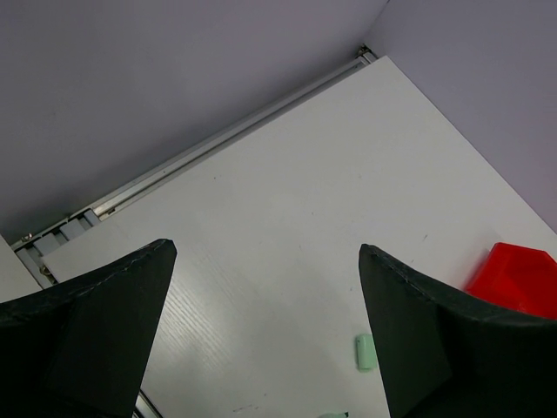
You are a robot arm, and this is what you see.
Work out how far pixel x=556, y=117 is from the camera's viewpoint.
About 55 cm from the camera.

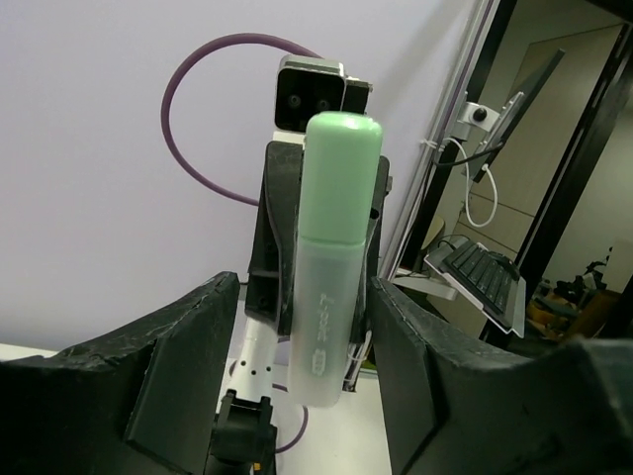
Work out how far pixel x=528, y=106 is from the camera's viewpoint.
About 59 cm from the camera.

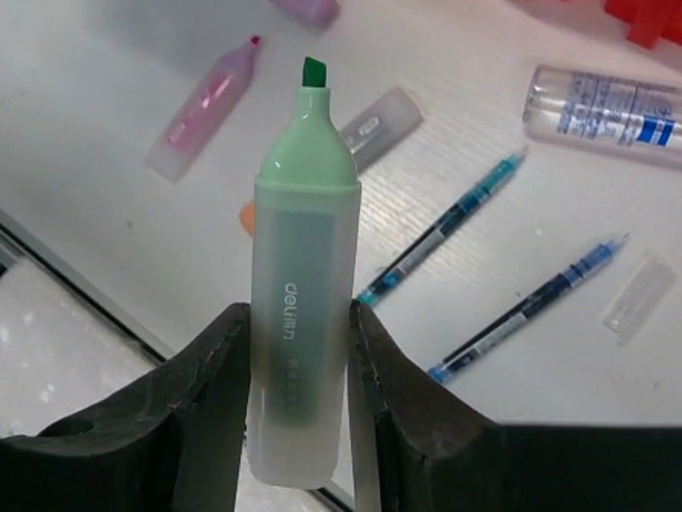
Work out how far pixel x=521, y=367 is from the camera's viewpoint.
About 31 cm from the camera.

